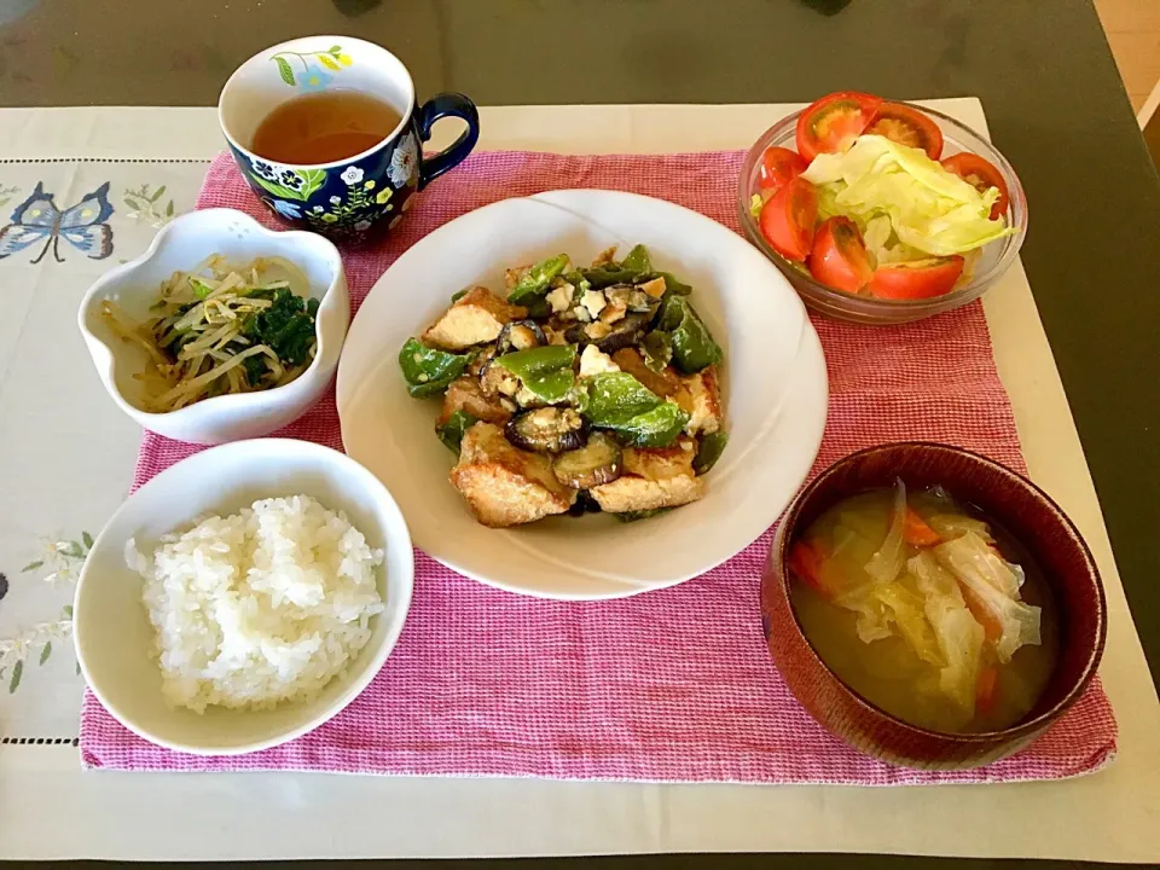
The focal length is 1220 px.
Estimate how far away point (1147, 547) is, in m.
0.569
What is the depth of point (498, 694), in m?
0.526
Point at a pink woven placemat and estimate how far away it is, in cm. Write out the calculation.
Pixel: (632, 645)
Opposite edges: (81, 740), (1016, 457)
Span in the image = sqrt((1016 - 81)**2 + (740 - 457)**2) = 977 px
Physical span ~ 42.4 cm
Depth = focal length * physical span / span in the image = 1220 * 42.4 / 977 = 52.9 cm
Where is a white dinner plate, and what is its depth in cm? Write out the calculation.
Pixel: (591, 541)
Opposite edges: (341, 386), (823, 404)
Span in the image = sqrt((823 - 341)**2 + (404 - 386)**2) = 482 px
Physical span ~ 21.8 cm
Depth = focal length * physical span / span in the image = 1220 * 21.8 / 482 = 55.2 cm
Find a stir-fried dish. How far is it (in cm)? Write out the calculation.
Pixel: (573, 390)
Opposite edges: (409, 386), (720, 395)
Span in the image = sqrt((720 - 409)**2 + (395 - 386)**2) = 311 px
Physical span ~ 14.0 cm
Depth = focal length * physical span / span in the image = 1220 * 14.0 / 311 = 54.9 cm
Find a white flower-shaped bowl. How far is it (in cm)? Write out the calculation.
Pixel: (181, 257)
Opposite edges: (90, 352), (348, 294)
Span in the image = sqrt((348 - 90)**2 + (352 - 294)**2) = 264 px
Physical span ~ 12.3 cm
Depth = focal length * physical span / span in the image = 1220 * 12.3 / 264 = 56.8 cm
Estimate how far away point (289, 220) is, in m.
0.617
